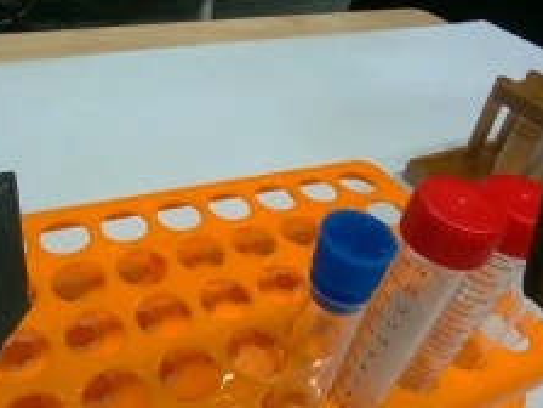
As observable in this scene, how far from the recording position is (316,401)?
14.5 centimetres

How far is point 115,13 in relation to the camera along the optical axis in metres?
2.02

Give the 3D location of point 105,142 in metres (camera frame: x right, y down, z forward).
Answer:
(-0.104, -0.039, 0.321)

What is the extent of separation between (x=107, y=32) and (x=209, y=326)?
1.327 feet

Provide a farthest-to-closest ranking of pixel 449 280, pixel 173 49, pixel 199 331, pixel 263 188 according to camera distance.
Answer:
pixel 173 49 > pixel 263 188 > pixel 199 331 > pixel 449 280

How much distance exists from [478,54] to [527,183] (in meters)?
0.48

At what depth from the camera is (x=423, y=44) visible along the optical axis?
0.56 metres

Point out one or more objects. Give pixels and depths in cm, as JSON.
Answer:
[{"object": "orange rack", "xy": [197, 285], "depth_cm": 18.4}, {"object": "blue-capped tube", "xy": [335, 309], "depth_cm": 11.6}]

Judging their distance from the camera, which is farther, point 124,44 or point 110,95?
point 124,44

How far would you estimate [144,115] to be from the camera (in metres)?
0.35

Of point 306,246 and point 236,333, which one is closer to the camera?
point 236,333

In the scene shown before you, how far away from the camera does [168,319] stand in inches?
7.02

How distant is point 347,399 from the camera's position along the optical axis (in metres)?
0.16

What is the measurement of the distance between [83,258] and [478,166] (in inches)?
10.37

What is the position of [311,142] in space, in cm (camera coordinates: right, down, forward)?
(2.7, -4.3, 36.7)

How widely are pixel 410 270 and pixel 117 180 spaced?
0.687ft

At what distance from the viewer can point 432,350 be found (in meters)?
0.16

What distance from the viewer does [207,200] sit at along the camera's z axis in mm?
220
